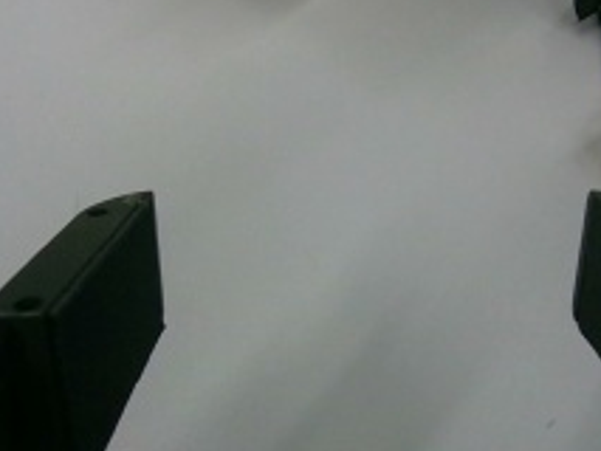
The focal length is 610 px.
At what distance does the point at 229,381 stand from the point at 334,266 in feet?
0.153

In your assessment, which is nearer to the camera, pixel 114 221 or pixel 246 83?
pixel 114 221

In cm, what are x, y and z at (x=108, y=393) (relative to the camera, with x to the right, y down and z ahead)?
(-2.5, 2.2, 8.4)

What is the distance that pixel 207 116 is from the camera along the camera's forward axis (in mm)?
222

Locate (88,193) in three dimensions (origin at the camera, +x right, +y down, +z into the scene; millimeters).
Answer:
(-69, -11, 204)

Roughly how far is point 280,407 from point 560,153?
132 millimetres

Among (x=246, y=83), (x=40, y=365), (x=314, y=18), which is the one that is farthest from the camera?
(x=314, y=18)

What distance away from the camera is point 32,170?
0.208m

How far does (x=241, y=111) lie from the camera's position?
0.736 feet

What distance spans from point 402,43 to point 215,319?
0.137 meters

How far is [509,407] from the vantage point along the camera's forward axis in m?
0.168

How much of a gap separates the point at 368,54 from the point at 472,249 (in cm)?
9.4

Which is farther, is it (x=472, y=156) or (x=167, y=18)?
(x=167, y=18)

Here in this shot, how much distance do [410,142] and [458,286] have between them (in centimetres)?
5.8

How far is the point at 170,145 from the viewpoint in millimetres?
215

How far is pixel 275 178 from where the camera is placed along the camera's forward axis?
208 mm

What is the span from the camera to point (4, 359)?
0.233ft

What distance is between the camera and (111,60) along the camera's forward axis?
0.237 metres

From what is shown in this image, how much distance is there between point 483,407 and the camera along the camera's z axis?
0.168 m

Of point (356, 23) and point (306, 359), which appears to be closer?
point (306, 359)

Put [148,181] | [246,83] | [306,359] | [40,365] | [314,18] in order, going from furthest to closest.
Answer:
1. [314,18]
2. [246,83]
3. [148,181]
4. [306,359]
5. [40,365]

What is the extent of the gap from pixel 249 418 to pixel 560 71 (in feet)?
0.582

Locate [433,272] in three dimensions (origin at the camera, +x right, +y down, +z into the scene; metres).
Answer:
(0.041, 0.014, 0.190)
